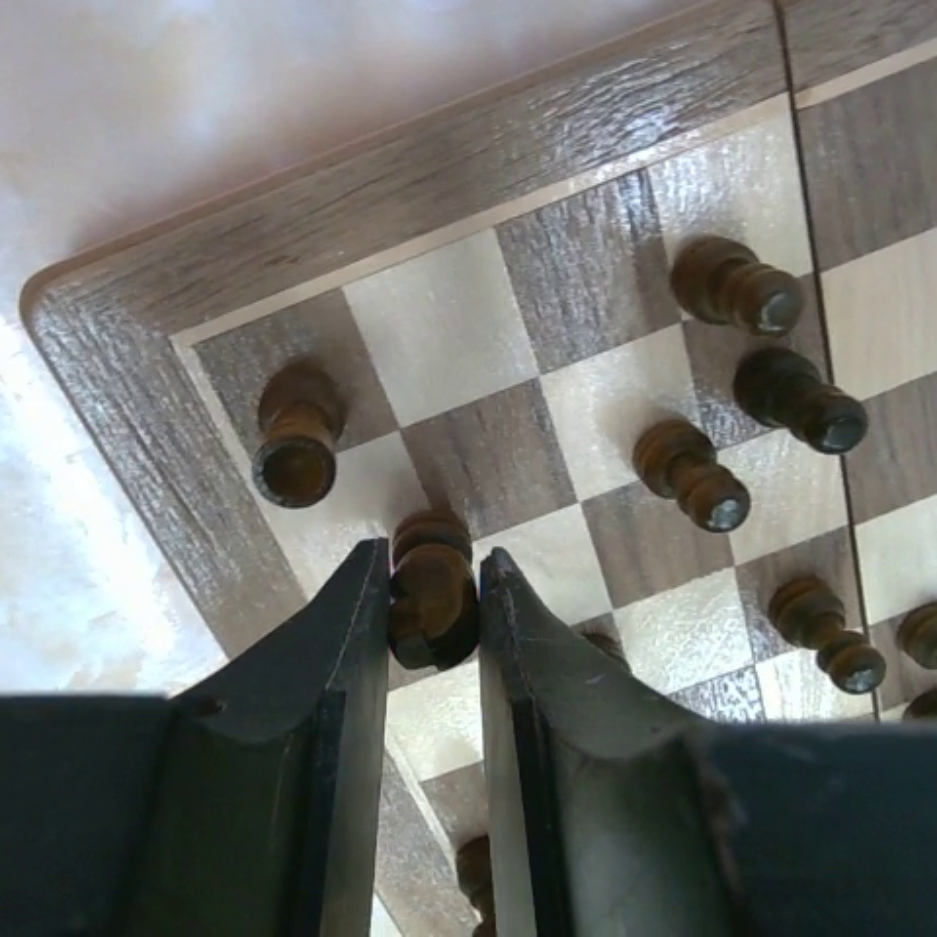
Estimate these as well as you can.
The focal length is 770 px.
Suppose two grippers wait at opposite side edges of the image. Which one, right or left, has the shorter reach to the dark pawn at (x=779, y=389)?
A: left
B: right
B
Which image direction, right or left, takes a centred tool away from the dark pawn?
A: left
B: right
A
